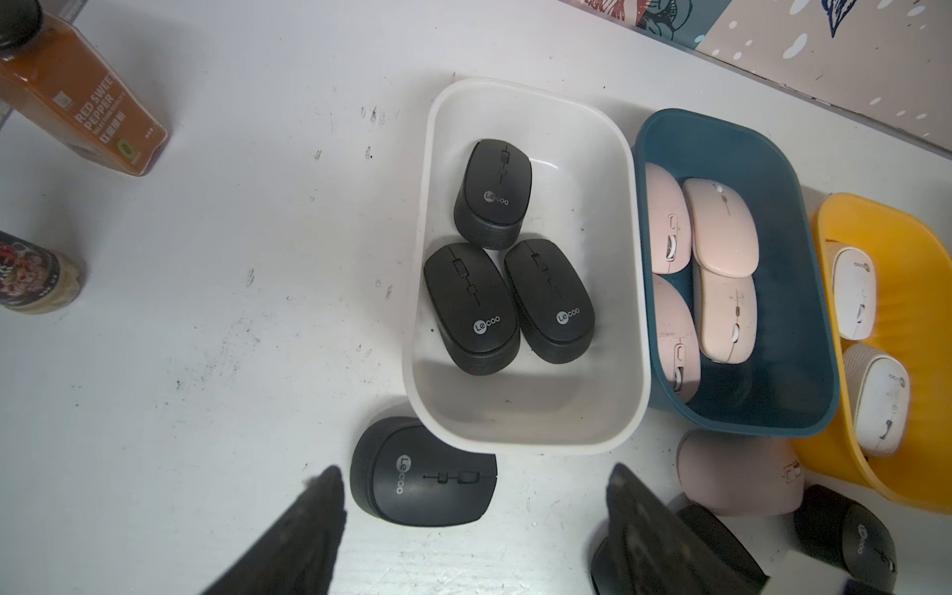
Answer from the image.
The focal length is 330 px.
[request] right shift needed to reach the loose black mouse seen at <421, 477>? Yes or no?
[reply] no
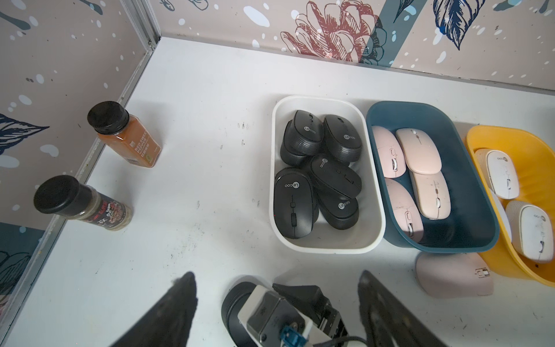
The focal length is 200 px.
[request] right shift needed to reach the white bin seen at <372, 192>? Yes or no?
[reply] yes
